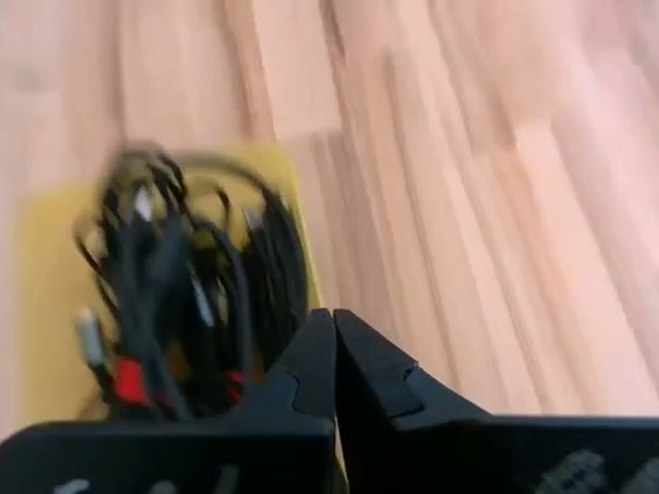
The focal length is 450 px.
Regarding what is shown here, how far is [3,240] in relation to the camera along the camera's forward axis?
0.837 feet

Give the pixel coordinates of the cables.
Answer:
(186, 297)

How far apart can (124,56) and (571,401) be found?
0.34 metres

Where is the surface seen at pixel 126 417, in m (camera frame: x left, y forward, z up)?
(0.081, 0.174, -0.069)

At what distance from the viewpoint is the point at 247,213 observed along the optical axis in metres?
0.22

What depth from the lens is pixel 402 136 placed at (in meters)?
0.28

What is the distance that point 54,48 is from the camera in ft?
0.97

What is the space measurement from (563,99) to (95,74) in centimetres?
29.9

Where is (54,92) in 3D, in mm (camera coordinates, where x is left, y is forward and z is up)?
(185, 287, 104)

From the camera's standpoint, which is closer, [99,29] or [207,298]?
[207,298]

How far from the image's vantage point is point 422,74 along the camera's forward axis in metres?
0.29

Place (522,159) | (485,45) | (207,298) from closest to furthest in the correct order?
(207,298)
(522,159)
(485,45)

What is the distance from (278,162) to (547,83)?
17.2 centimetres

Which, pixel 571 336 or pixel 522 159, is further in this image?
pixel 522 159

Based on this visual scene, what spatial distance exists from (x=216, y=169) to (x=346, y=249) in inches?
3.64

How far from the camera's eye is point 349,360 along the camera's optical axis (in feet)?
0.27

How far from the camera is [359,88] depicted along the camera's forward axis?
0.938 feet

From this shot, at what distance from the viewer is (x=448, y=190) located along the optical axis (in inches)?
10.43
